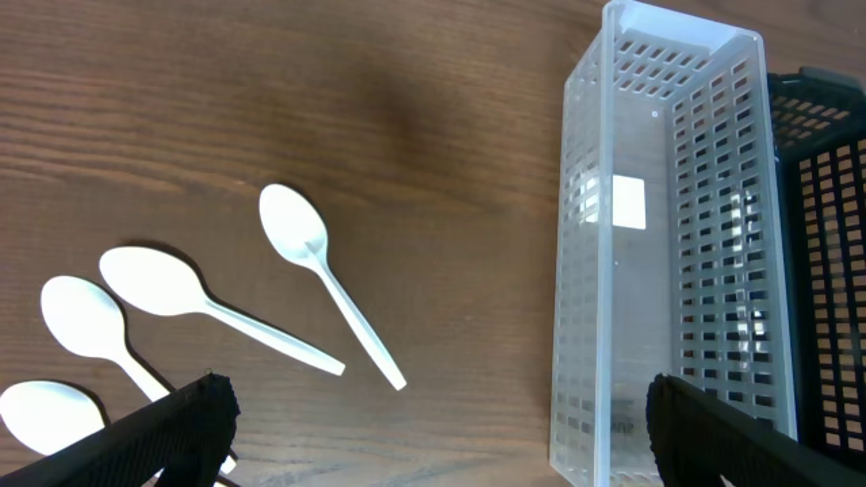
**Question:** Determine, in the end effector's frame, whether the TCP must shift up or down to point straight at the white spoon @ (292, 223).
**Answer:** down

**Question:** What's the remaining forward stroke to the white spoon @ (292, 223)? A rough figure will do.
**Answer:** around 22 cm

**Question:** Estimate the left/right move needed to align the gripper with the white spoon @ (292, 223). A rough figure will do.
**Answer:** left: 10 cm

